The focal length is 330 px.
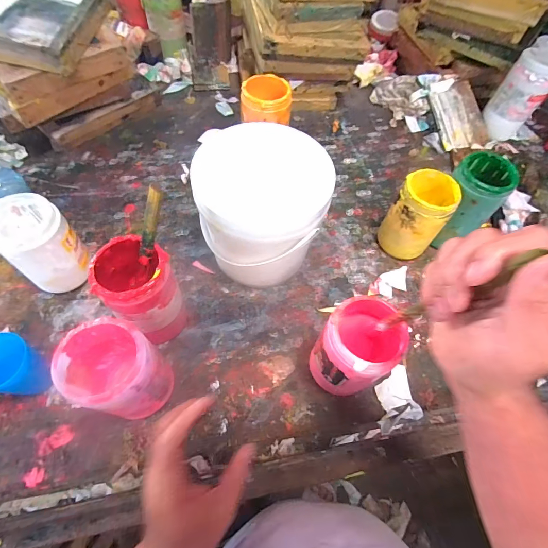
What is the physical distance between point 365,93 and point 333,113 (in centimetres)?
13.1

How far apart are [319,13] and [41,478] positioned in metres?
0.94

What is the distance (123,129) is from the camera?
0.79m

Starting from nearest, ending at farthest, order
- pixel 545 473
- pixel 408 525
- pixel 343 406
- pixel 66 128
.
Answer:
pixel 545 473, pixel 343 406, pixel 66 128, pixel 408 525

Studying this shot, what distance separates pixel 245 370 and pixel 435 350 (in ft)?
1.04

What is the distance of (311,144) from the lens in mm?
498

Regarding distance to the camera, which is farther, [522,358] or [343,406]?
[343,406]

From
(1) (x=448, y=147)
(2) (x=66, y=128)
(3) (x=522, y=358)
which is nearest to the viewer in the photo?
(3) (x=522, y=358)

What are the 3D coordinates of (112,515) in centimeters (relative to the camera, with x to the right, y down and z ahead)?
(-20.3, 30.2, 41.3)

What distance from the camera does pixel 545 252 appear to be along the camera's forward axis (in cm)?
18.2

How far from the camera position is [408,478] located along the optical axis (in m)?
1.31

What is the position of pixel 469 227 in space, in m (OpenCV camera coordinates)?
(0.347, -0.082, 0.584)

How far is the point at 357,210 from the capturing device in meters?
0.70

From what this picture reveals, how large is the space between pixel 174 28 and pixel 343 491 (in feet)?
5.41

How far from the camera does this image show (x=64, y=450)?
452 mm

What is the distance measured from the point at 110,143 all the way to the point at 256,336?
58.1cm

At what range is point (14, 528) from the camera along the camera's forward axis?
40.4 centimetres

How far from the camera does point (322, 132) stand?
826 millimetres

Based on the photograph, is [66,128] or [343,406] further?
[66,128]

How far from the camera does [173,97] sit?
87.2 centimetres

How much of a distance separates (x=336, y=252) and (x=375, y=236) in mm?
94

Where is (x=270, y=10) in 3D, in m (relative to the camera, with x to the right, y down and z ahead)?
(-0.007, -0.541, 0.677)

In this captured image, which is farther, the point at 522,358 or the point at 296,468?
the point at 296,468
